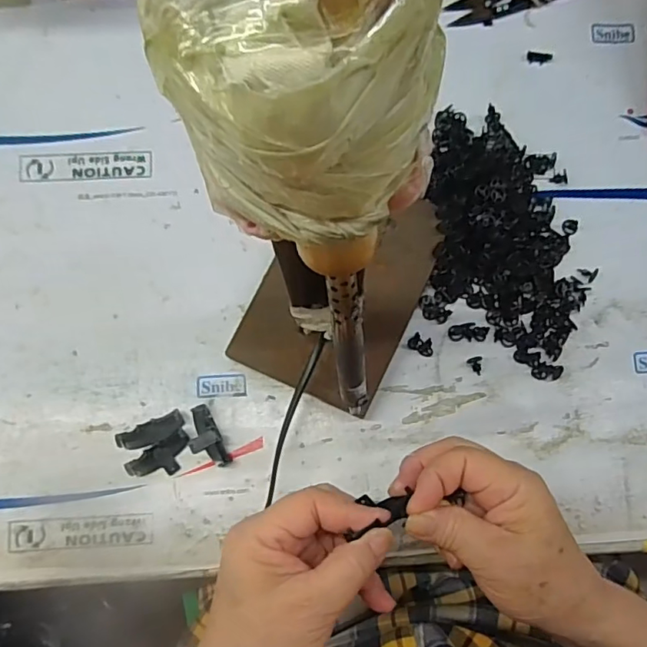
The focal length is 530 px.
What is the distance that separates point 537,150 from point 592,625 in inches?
12.32

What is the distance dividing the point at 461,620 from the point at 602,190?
1.077 ft

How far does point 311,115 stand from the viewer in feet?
0.329

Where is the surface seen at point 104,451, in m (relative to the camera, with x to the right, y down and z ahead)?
(-0.142, 0.087, 0.359)

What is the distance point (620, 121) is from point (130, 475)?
17.02 inches

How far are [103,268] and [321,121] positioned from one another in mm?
326

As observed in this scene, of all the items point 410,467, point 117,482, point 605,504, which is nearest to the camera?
point 410,467

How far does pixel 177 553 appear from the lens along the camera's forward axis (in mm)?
334

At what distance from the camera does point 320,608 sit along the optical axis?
23.0 centimetres

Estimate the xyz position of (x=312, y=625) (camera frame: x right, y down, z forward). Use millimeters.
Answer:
(-5, 140, 228)

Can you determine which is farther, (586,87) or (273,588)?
(586,87)

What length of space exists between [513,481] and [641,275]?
0.666ft

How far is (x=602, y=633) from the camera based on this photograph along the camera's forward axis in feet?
0.769

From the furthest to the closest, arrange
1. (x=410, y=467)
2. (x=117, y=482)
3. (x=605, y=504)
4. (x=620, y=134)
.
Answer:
(x=620, y=134), (x=117, y=482), (x=605, y=504), (x=410, y=467)

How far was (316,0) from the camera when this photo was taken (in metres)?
0.096

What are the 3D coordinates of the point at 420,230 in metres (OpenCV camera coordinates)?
(0.068, -0.061, 0.370)

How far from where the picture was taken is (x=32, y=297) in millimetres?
393

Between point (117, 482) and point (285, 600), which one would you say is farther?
point (117, 482)

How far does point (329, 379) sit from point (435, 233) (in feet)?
0.402

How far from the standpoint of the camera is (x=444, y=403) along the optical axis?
347mm

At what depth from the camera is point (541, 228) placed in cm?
37.0

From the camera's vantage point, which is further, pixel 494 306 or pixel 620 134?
pixel 620 134

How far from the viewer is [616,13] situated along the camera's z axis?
0.429 m
